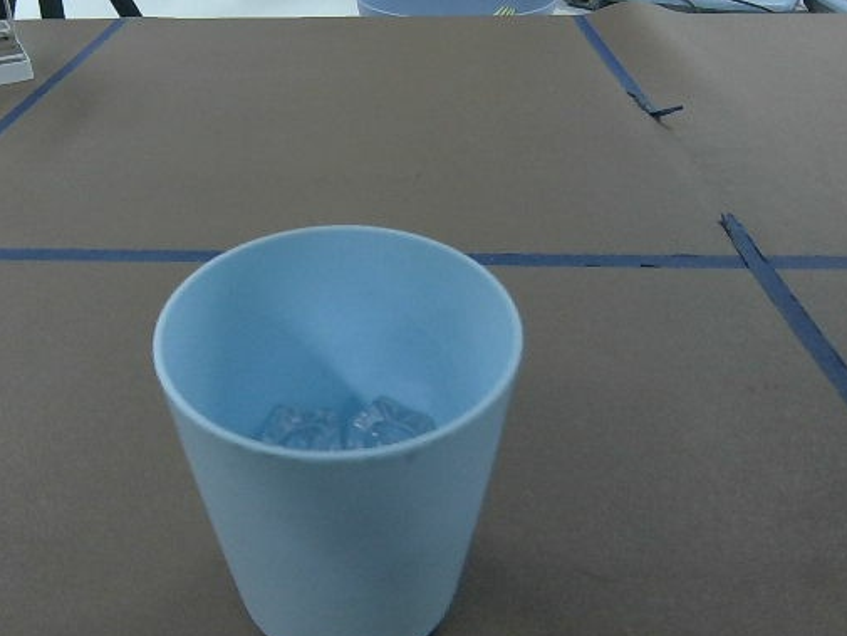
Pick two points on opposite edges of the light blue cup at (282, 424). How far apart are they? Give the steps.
Physical size ~ 6.7 cm
Edge pixels: (166, 393), (486, 480)
Apparent size = sqrt((486 - 166)**2 + (480 - 393)**2) = 332 px
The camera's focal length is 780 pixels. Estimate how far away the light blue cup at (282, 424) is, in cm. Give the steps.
Depth = focal length * physical size / apparent size = 780 * 6.7 / 332 = 15.7 cm
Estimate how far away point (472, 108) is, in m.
0.498
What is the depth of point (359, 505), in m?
0.143
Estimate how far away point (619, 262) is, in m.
0.340
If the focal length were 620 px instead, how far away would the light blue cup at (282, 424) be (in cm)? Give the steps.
Depth = focal length * physical size / apparent size = 620 * 6.7 / 332 = 12.5 cm
